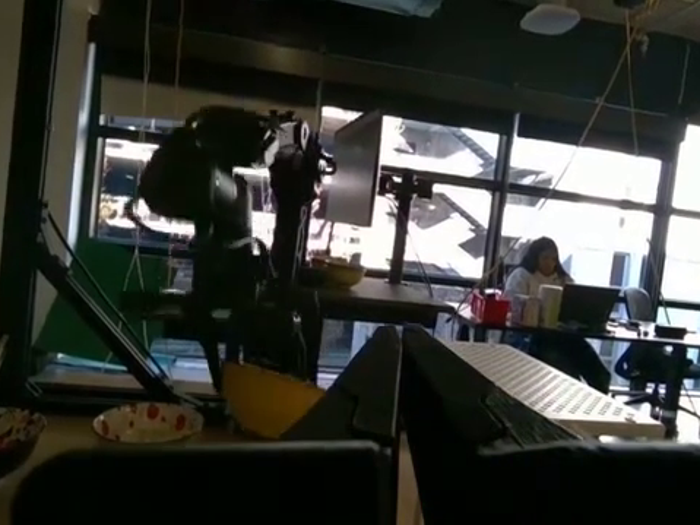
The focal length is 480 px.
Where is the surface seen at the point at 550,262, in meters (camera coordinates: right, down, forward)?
(1.340, 0.001, 3.143)

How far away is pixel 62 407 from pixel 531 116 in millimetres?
3471

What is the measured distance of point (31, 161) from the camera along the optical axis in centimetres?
63.7

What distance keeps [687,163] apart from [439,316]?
11.164 ft

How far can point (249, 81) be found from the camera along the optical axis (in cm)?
322.1

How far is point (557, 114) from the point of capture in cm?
337.2

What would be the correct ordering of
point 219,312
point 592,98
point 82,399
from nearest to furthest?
point 219,312 < point 82,399 < point 592,98

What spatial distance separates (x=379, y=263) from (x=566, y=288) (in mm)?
1122

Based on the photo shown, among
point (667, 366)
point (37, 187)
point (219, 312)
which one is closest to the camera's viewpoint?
point (219, 312)

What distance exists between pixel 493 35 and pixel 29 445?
3526 mm

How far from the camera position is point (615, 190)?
11.608 ft

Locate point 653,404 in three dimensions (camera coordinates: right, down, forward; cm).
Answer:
(199.4, 93.1, 304.8)

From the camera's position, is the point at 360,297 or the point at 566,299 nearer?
the point at 360,297

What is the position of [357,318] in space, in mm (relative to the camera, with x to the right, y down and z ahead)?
(19, 141, 1207)

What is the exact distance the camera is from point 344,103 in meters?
3.321

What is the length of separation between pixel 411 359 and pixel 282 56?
11.165 feet

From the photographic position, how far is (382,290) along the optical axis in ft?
4.602

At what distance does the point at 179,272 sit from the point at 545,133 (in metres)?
2.828

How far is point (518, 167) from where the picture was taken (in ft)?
11.392

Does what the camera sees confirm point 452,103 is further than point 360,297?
Yes

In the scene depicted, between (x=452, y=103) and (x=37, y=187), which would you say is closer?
(x=37, y=187)

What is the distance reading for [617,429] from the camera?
42.9 centimetres

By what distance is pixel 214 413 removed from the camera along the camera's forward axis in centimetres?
70.1
